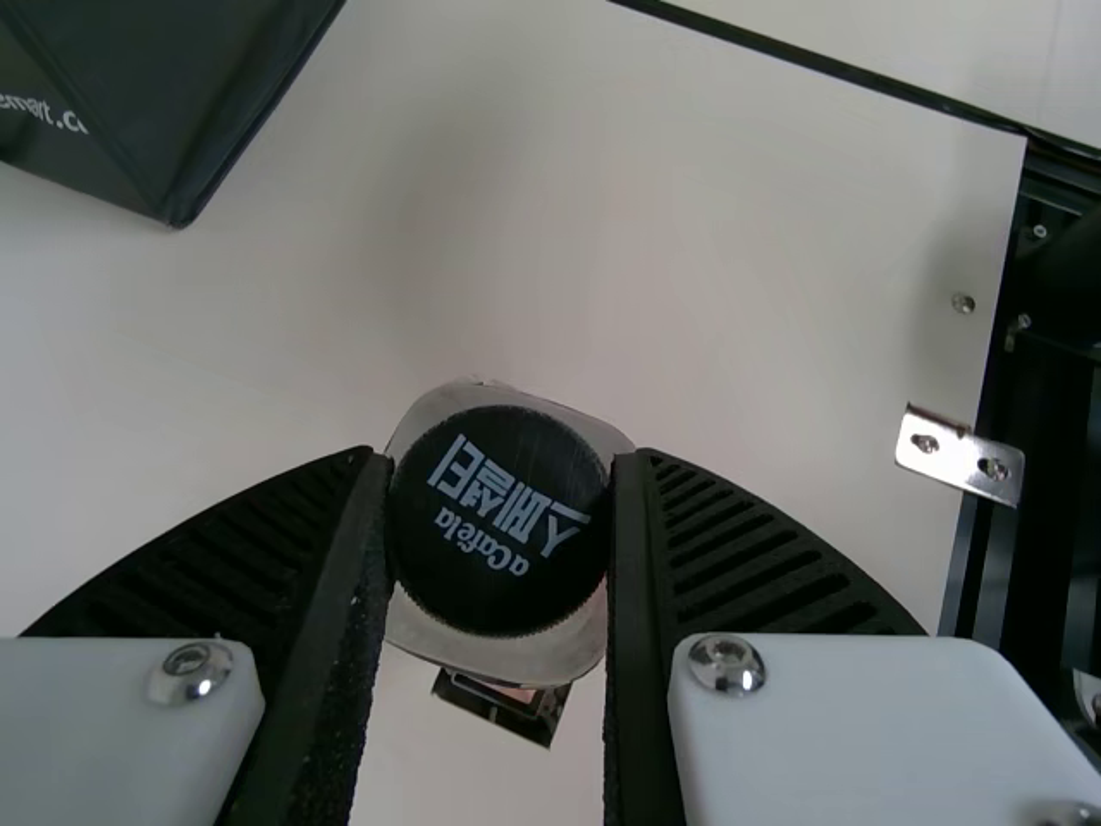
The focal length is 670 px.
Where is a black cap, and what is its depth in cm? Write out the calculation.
Pixel: (499, 506)
Opposite edges: (498, 406), (498, 635)
Size in the image = 635 - 406 = 229 px
True size ≈ 3.9 cm
Depth = focal length · true size / size in the image = 670 · 3.9 / 229 = 11.4 cm
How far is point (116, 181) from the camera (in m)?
0.361
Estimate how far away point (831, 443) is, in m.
0.363
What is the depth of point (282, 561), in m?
0.092
